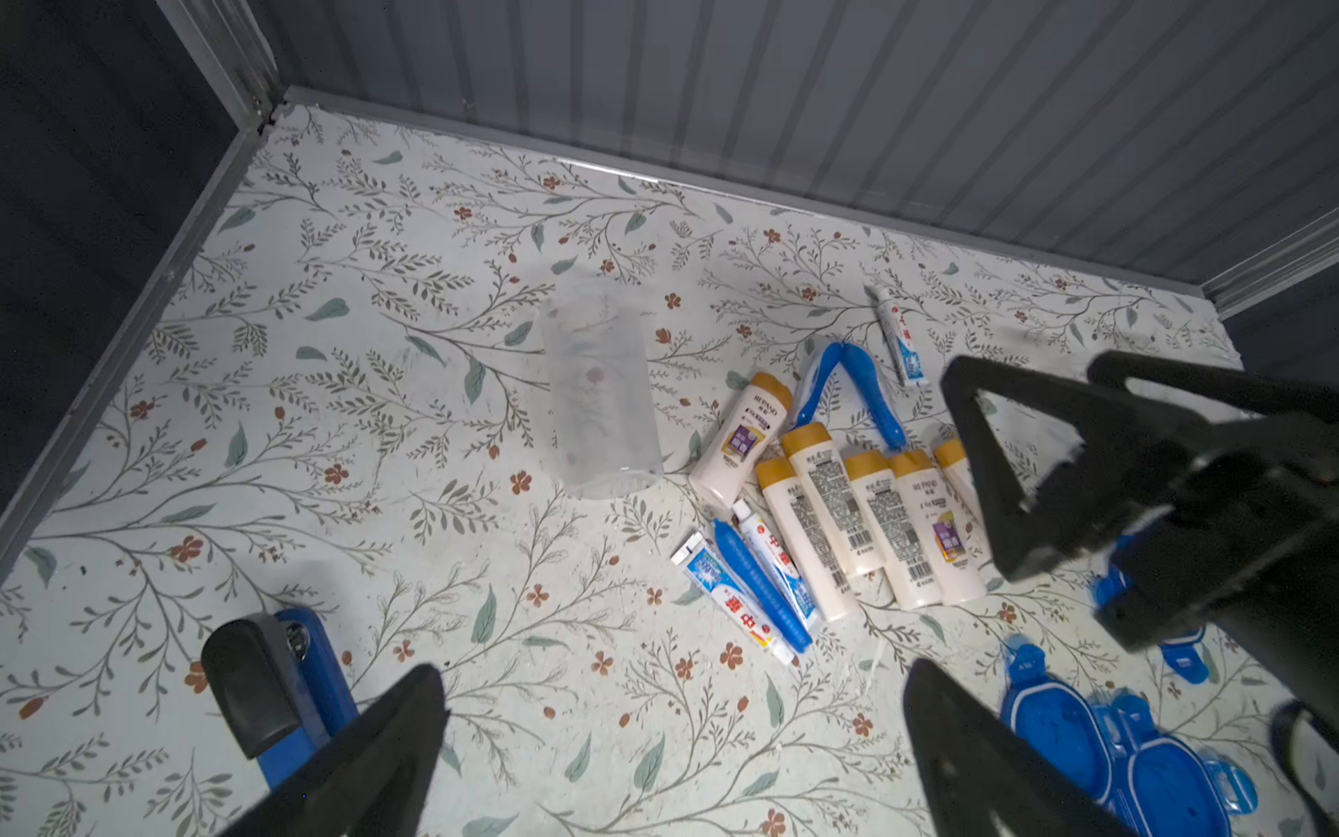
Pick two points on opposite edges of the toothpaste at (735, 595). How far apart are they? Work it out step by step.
Actual span ≈ 11.1 cm
Opposite edges: (684, 545), (796, 655)
Span in pixels = √((796 - 684)² + (655 - 545)²) = 157 px
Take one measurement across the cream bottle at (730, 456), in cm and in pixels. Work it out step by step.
Actual span ≈ 11.7 cm
Opposite edges: (705, 498), (778, 380)
Span in pixels = √((778 - 705)² + (498 - 380)²) = 139 px
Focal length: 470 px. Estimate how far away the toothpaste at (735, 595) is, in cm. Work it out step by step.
Depth = focal length · actual span / span in pixels = 470 · 11.1 / 157 = 33.2 cm
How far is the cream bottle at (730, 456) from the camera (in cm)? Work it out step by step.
Depth = focal length · actual span / span in pixels = 470 · 11.7 / 139 = 39.6 cm
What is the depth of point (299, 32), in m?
0.450
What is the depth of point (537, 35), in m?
0.440
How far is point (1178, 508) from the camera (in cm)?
12.8
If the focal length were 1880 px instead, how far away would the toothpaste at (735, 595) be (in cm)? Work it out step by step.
Depth = focal length · actual span / span in pixels = 1880 · 11.1 / 157 = 132.9 cm
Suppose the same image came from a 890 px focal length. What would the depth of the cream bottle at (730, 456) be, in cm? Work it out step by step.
Depth = focal length · actual span / span in pixels = 890 · 11.7 / 139 = 74.9 cm
